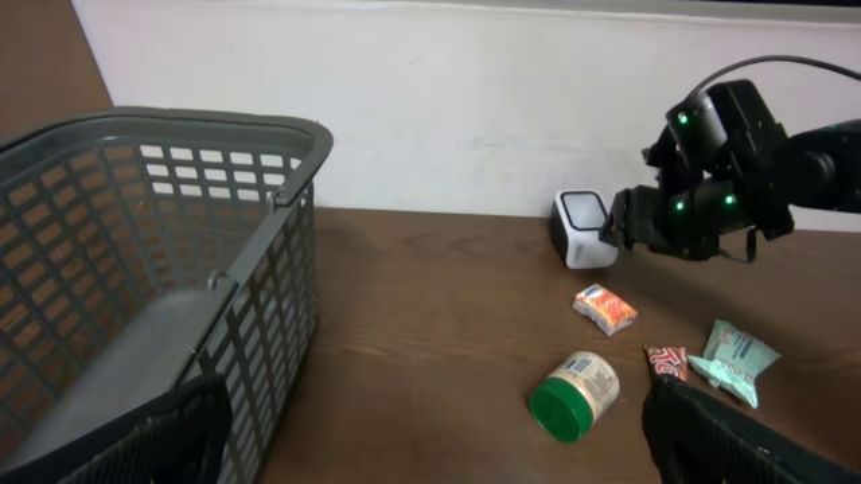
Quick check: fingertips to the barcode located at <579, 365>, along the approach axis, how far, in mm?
304 millimeters
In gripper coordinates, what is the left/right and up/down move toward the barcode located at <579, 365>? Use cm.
16.1 centimeters to the right, then 26.3 centimeters down
